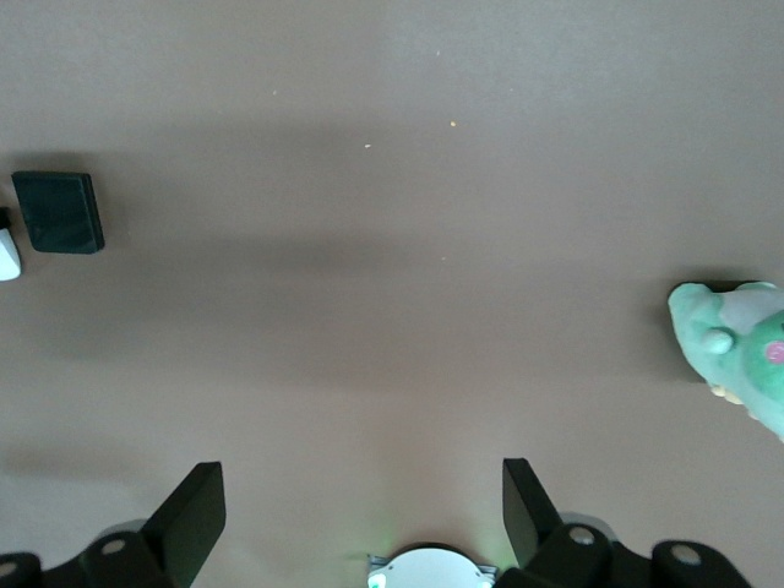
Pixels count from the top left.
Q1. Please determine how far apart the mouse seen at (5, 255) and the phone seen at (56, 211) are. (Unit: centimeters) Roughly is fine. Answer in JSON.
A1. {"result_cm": 9}

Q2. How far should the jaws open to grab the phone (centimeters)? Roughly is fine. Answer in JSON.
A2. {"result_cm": 8}

